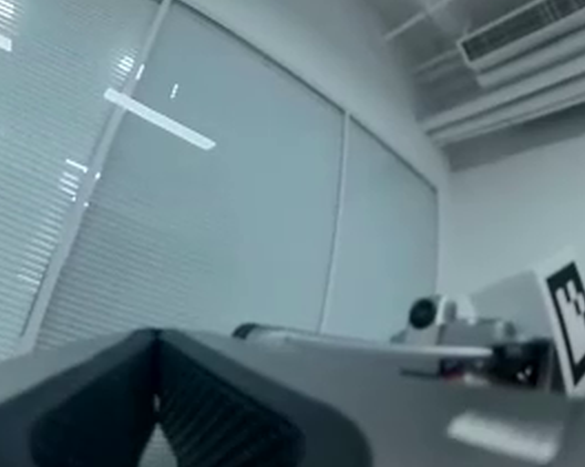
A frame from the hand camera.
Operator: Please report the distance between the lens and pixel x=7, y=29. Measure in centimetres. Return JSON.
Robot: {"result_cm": 63.9}
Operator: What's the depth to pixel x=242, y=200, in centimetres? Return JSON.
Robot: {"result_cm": 125.7}
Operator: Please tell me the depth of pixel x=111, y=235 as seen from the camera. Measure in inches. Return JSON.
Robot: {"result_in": 35.0}
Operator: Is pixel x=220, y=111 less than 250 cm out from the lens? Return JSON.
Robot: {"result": true}
